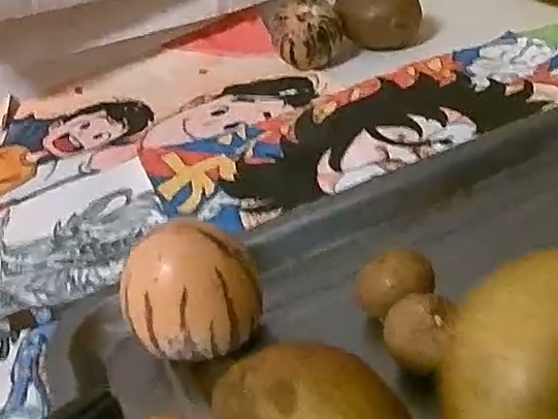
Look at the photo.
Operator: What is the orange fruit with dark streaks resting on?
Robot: a grey tray
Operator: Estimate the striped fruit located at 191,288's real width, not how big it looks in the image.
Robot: About 2.0 inches.
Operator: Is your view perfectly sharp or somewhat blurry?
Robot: somewhat blurry
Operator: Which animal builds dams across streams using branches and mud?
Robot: Beavers build dams across streams using branches and mud.
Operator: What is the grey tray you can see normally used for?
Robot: holding or carrying things
